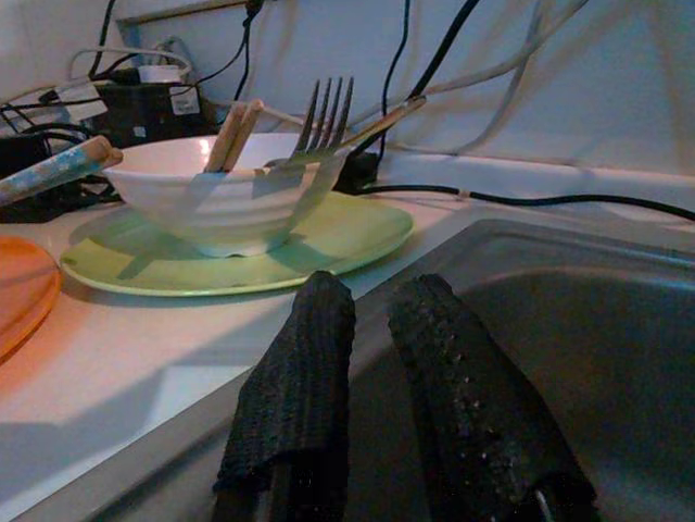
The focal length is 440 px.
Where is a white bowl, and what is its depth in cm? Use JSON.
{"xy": [242, 212], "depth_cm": 24.6}
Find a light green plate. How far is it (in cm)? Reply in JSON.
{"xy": [131, 258], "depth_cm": 28.3}
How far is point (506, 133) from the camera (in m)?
0.38
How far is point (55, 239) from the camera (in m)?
0.34
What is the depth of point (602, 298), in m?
0.27
